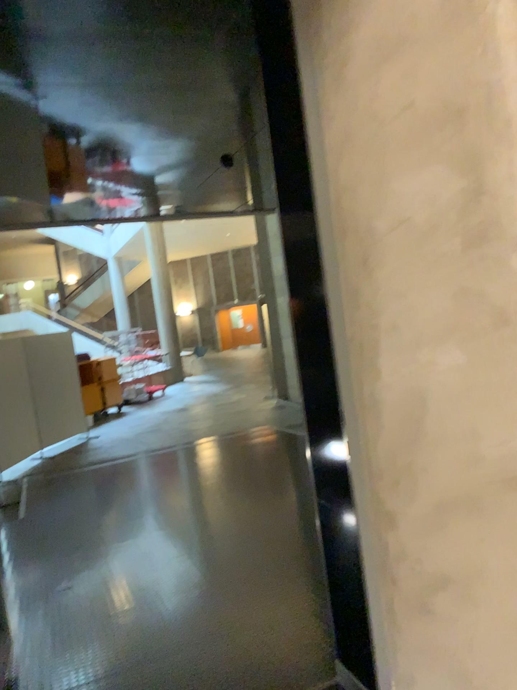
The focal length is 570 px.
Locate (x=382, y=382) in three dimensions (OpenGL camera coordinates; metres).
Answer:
(0.37, -0.12, -1.73)

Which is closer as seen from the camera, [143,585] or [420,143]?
[420,143]

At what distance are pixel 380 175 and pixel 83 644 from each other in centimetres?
262

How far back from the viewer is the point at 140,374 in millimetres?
2062

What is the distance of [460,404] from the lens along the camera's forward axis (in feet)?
4.98

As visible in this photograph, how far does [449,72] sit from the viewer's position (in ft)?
4.61

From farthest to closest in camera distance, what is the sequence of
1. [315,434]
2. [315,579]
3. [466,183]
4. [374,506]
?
[315,579], [315,434], [374,506], [466,183]

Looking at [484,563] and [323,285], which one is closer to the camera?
[484,563]

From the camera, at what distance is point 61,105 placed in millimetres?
2643

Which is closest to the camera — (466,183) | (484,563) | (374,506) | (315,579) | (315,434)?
(466,183)

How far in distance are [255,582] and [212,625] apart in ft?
1.27

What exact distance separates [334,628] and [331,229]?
1.57m

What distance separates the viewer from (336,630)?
87.5 inches

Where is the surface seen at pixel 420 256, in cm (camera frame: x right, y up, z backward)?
(43, 23, -155)

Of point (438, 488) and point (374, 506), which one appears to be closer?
point (438, 488)

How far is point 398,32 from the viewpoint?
1504 millimetres

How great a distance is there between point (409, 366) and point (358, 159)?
0.62 metres

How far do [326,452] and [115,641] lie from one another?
1.64 metres

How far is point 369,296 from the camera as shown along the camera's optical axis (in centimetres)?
172

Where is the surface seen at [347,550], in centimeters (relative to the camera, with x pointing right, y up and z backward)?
(30, -71, -197)

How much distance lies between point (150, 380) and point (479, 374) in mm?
1128

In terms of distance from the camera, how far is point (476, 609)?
157 cm

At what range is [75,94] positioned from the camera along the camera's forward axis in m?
2.58
